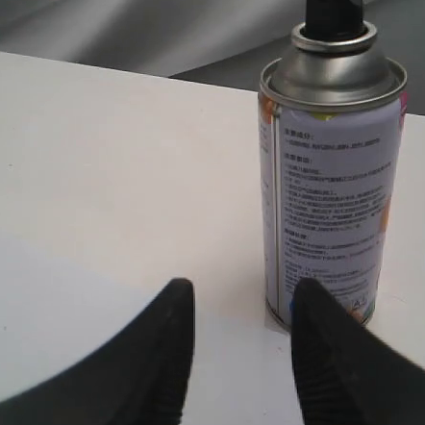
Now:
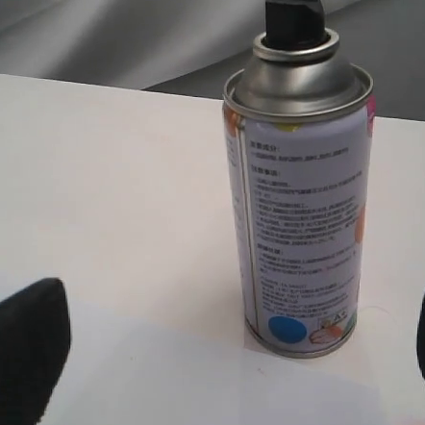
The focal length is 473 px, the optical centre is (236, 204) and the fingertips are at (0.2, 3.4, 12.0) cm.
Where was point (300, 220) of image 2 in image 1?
[328, 207]
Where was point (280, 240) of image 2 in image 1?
[307, 226]
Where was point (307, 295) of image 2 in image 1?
[329, 280]
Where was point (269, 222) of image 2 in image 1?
[298, 208]
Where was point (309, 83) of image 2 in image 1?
[345, 74]
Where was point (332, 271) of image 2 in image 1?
[355, 258]
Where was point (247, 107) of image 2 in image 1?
[284, 95]
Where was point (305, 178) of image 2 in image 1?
[336, 166]
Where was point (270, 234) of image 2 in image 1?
[298, 219]
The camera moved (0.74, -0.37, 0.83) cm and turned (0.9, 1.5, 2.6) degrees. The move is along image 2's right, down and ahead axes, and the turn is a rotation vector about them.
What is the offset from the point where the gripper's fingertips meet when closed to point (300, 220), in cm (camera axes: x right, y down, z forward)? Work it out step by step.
Same point in image 1: (328, 207)
Lens distortion: small
Without the rotation = (328, 207) rotated by (-0.9, -1.5, -2.6) degrees = (315, 211)
Parallax in x = 315 − 300 = 15 px
Pixels from centre = 315 − 236 = 79 px
Depth = (focal length × move right − pixels from centre × move ahead) / parallax = (473 × 0.74 − 79 × 0.83) / 15 = (350.02 − 65.57) / 15 = 284.45 / 15 = 19.0 cm
Right of the camera = (x − centre x) × depth / focal length = (300 − 236) × 19.0 / 473 = 2.6 cm
Down from the camera = (y − centre y) × depth / focal length = (220 − 204) × 19.0 / 473 = 0.6 cm
Offset = (right, down, depth) − fingertips = (2.6, 0.6, 19.0) − (0.2, 3.4, 12.0) = (2.4, -2.8, 7.0) cm
Between the fingers? no
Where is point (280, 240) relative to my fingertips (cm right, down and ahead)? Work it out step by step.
Same point in image 1: (307, 226)
Lens distortion: small
Without the rotation = (307, 226) rotated by (-0.9, -1.5, -2.6) degrees = (296, 230)
Parallax in x = 296 − 280 = 16 px
Pixels from centre = 296 − 236 = 60 px
Depth = (focal length × move right − pixels from centre × move ahead) / parallax = (473 × 0.74 − 60 × 0.83) / 16 = (350.02 − 49.8) / 16 = 300.22 / 16 = 18.8 cm
Right of the camera = (x − centre x) × depth / focal length = (280 − 236) × 18.8 / 473 = 1.7 cm
Down from the camera = (y − centre y) × depth / focal length = (240 − 204) × 18.8 / 473 = 1.4 cm
Offset = (right, down, depth) − fingertips = (1.7, 1.4, 18.8) − (0.2, 3.4, 12.0) = (1.5, -2.0, 6.8) cm
Between the fingers? no
